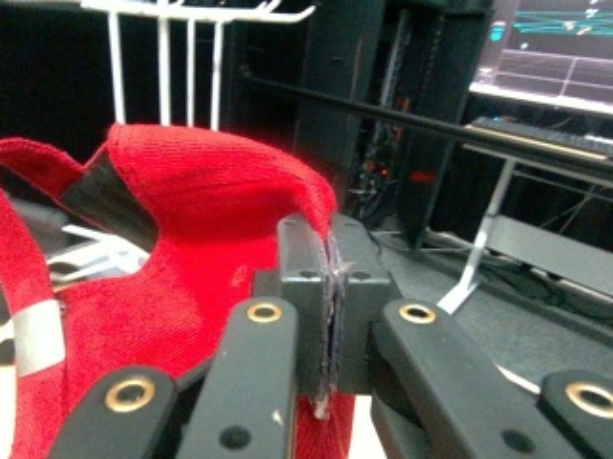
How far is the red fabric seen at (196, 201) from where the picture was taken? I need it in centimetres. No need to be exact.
14 centimetres

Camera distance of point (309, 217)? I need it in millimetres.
117 millimetres

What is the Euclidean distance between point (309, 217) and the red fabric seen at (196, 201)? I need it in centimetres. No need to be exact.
4 centimetres

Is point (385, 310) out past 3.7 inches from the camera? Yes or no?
No

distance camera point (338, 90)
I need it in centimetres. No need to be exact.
167 centimetres

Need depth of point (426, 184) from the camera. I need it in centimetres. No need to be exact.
187 centimetres

